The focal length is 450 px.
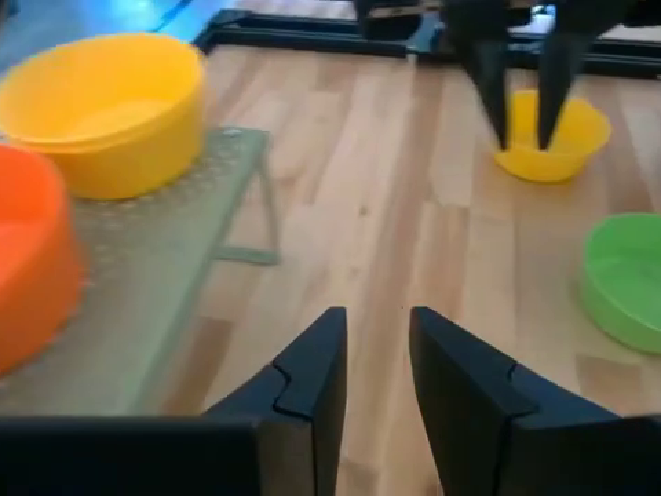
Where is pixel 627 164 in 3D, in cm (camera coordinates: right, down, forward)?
(32.6, -9.1, 47.9)

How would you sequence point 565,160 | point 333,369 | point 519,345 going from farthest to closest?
point 565,160
point 519,345
point 333,369

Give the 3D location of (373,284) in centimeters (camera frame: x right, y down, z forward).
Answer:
(3.8, 3.2, 38.9)

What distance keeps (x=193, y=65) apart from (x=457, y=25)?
15.4 cm

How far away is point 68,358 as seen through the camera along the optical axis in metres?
0.20

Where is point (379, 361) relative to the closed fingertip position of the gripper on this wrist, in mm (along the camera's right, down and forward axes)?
(25, 67, 231)

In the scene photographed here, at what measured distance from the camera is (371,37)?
28.6 centimetres

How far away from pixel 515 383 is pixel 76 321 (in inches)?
8.29

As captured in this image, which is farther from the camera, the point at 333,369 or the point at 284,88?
the point at 284,88

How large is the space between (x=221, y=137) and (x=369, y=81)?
0.36 meters

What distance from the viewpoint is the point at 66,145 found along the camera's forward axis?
0.745 feet

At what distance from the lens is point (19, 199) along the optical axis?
0.755 ft

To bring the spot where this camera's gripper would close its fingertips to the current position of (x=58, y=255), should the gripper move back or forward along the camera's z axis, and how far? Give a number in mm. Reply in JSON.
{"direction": "forward", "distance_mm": 86}

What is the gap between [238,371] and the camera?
34.0cm

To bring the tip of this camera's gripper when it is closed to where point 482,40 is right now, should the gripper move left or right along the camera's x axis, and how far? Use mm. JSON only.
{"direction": "right", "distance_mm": 66}

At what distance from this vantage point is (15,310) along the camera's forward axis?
0.585 ft

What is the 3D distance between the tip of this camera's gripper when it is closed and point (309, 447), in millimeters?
56

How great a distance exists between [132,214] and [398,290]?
0.718 ft

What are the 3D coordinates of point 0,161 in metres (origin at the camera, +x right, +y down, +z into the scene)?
(-0.162, -0.042, 0.221)

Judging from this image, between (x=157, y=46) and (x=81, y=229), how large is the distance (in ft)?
0.42

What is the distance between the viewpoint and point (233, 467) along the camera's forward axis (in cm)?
3.6

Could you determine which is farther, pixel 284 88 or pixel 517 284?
pixel 284 88

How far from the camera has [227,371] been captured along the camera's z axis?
341 millimetres

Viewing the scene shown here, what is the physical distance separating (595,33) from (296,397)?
252 millimetres

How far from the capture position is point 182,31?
708mm

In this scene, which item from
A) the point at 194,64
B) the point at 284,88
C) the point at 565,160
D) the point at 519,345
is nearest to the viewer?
the point at 194,64

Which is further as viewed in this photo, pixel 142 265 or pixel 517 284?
pixel 517 284
